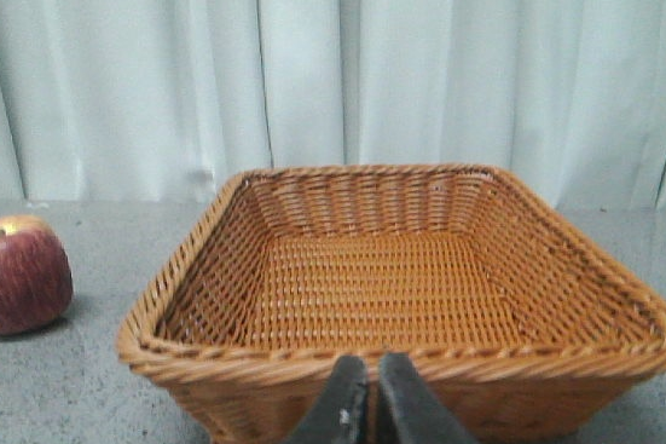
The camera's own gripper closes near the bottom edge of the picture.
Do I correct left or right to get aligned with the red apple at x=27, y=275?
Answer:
left
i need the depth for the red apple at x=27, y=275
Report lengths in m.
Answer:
0.360
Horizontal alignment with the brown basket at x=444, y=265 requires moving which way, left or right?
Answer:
right
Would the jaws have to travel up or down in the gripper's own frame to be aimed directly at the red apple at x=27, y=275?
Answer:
down
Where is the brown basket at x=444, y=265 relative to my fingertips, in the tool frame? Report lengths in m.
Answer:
right 0.062, down 0.098 and forward 0.334
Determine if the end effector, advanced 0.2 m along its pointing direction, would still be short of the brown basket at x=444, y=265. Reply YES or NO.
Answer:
YES
